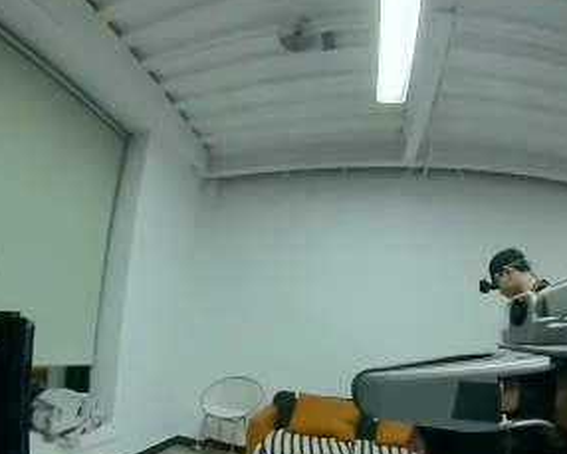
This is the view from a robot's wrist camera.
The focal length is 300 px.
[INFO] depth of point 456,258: 2.572 m.
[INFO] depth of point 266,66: 2.158 m.
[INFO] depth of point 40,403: 1.121 m.
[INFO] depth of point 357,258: 2.686 m.
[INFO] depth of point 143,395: 1.799 m.
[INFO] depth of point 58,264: 1.472 m.
